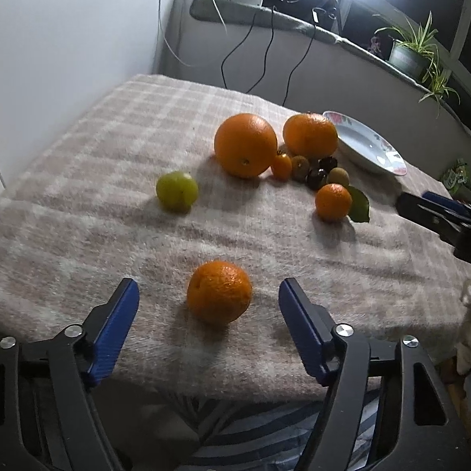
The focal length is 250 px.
<question>In this wrist photo, which way must the checked cloth at 74,231 be shifted sideways to sit at the horizontal centre?
a: left b: right</question>
<answer>b: right</answer>
<question>From what you can see, is the small orange at 219,297 too wide to fit between fingers opened to 0.02 metres?
a: Yes b: No</question>
<answer>a: Yes</answer>
<question>Across the image, toward the small orange at 219,297, which way does the checked cloth at 74,231 need to go? Left or right?
a: left b: right</question>
<answer>b: right</answer>
